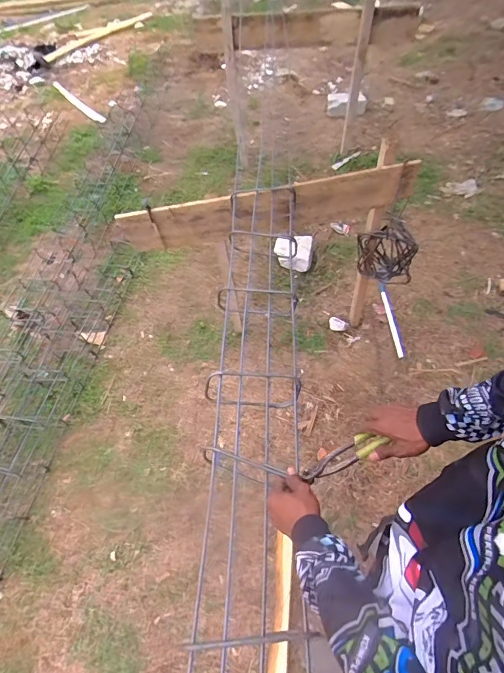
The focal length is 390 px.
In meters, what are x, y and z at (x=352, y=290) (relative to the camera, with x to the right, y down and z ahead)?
(0.511, -0.234, 1.959)

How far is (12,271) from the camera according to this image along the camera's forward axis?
7.560ft

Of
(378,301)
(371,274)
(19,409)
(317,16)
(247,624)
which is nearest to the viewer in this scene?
(247,624)

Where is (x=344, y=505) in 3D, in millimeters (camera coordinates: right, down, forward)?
(332, 606, 1360)

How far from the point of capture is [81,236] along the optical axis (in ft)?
7.529

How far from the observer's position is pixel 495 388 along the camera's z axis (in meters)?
0.495

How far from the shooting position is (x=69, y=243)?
2.277 m

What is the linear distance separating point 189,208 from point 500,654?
119.7cm

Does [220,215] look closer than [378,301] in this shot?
Yes

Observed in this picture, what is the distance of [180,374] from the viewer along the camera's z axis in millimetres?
1771

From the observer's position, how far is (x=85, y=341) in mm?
1903

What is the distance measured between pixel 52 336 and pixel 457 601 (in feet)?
6.396

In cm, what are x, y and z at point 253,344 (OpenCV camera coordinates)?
(0.8, 3.9, 180.5)

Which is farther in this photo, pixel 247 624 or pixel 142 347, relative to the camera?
pixel 142 347

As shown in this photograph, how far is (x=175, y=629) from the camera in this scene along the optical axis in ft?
3.968

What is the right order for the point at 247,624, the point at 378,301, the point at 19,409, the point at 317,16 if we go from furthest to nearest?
the point at 317,16 → the point at 378,301 → the point at 19,409 → the point at 247,624

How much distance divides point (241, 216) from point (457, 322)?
1.143 m

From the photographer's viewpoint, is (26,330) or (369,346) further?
(26,330)

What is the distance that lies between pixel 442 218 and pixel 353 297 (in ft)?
2.555

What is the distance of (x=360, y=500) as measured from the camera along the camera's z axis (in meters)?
1.365

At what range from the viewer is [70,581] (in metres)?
1.338

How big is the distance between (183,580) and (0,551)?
27.01 inches

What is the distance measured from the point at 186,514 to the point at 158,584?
230 mm
